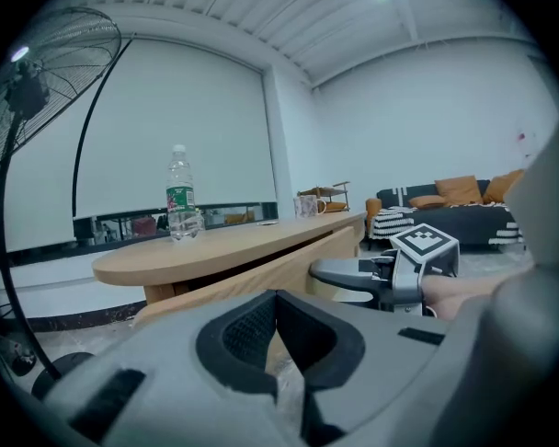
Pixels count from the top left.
Of the two, the spot at pixel (214, 134) and the spot at pixel (391, 184), the one nearest the camera is the spot at pixel (214, 134).
From the lens, the spot at pixel (295, 263) is about 16.1cm away.
The depth at the spot at pixel (206, 212) is 120.0cm.
The image puts the spot at pixel (388, 269) at a depth of 13.2cm.
